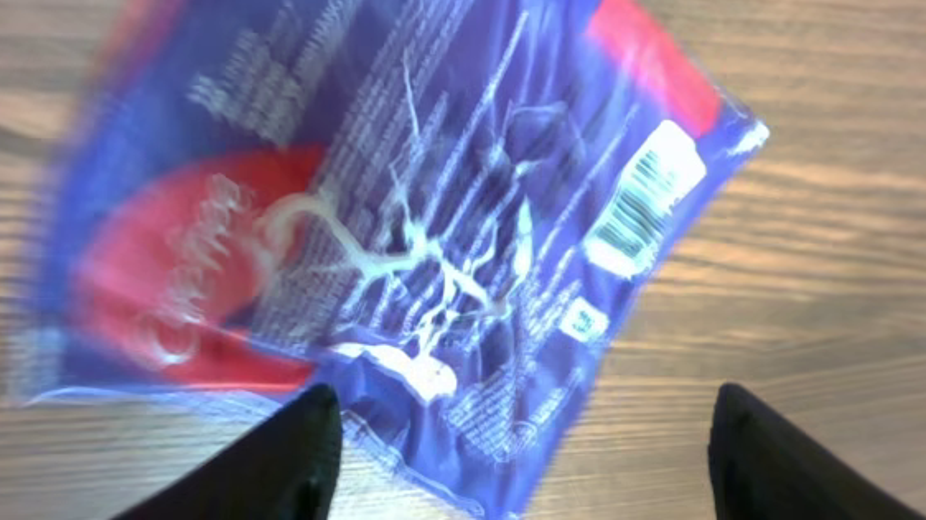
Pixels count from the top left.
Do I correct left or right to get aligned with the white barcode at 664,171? right
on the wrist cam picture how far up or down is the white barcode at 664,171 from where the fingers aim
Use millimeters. 10 mm up
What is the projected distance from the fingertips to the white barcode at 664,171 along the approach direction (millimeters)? 96 mm
